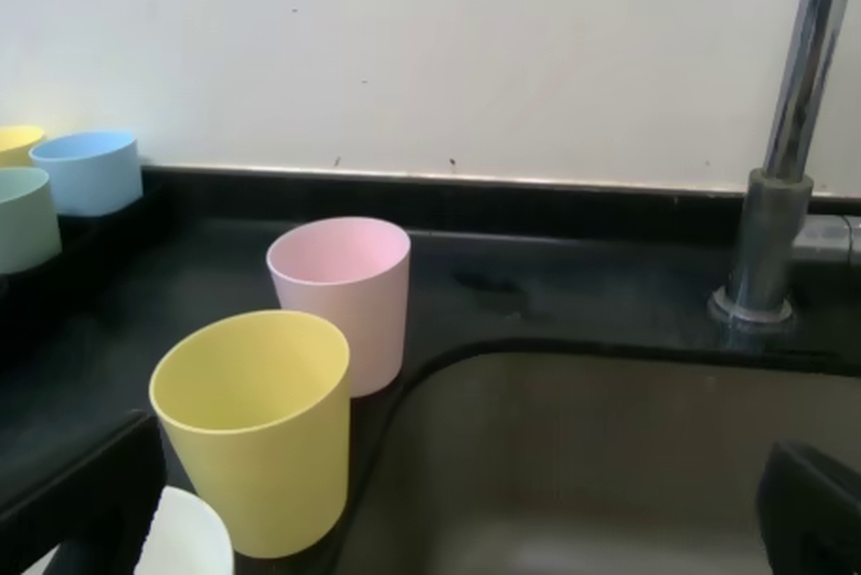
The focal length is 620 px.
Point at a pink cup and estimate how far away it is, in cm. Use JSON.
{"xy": [340, 257], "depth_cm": 36.5}
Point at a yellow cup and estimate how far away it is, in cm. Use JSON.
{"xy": [251, 379], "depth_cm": 27.9}
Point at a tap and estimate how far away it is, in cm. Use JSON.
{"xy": [784, 234], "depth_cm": 38.5}
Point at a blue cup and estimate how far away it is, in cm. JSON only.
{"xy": [89, 161], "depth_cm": 47.0}
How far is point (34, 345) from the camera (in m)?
0.40
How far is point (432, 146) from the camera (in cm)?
51.6
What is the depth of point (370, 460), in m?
0.31
